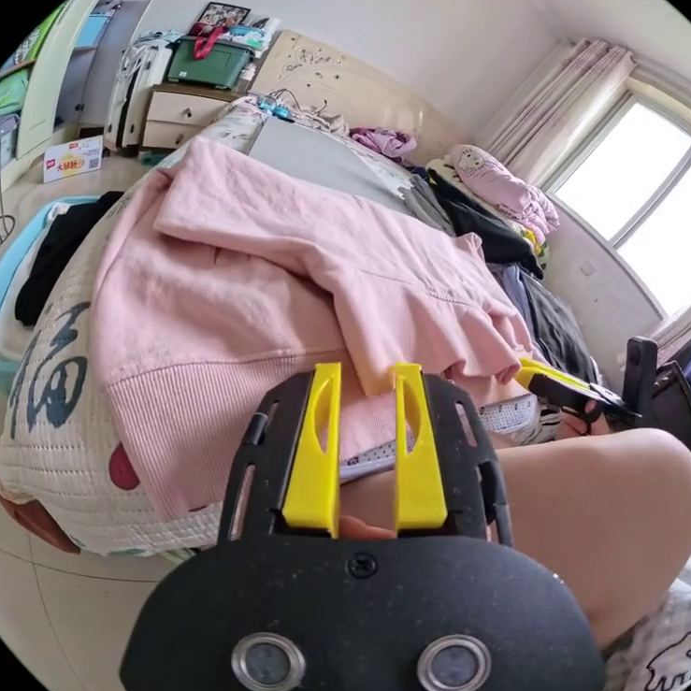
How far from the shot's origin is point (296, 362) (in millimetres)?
182

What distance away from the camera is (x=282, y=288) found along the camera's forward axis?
0.691ft

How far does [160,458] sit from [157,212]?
25.9 cm

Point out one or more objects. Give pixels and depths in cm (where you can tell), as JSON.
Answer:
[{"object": "quilted bed cover", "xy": [58, 425]}, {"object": "pink sweatshirt", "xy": [292, 277], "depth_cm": 22.5}]

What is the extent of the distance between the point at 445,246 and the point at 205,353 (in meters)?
0.483

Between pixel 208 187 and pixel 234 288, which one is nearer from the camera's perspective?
pixel 234 288

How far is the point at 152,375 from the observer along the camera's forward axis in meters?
0.126

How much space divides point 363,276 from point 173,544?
28.2 cm

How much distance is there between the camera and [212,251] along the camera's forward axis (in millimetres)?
219

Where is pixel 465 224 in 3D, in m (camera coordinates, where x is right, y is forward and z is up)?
(0.334, 0.658, 0.349)

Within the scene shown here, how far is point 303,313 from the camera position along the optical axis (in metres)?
0.205

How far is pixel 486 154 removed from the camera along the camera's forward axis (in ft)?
4.715

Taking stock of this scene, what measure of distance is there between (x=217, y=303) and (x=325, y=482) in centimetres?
15.5

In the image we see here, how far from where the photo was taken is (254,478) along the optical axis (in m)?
0.070

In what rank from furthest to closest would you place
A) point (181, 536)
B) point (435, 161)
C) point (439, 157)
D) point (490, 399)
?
point (439, 157) > point (435, 161) > point (490, 399) > point (181, 536)

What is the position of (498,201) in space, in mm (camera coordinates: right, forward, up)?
(905, 1286, 890)

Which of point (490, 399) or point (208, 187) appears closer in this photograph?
point (208, 187)

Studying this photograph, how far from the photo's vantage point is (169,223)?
0.199 meters
